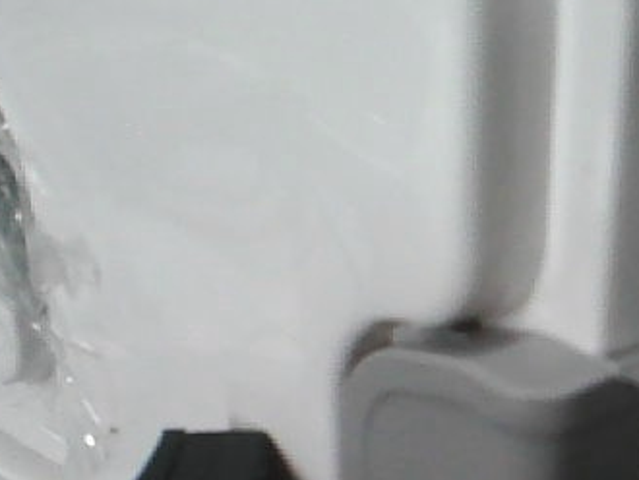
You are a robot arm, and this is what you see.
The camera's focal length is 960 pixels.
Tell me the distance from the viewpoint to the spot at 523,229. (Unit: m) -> about 0.082 metres
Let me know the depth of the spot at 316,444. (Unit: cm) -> about 10.5 centimetres
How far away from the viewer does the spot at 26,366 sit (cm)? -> about 16.0 centimetres
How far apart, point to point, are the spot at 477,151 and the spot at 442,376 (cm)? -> about 2.0 centimetres
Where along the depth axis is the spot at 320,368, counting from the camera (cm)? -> about 10.1 centimetres
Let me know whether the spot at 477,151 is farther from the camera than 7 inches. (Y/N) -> N
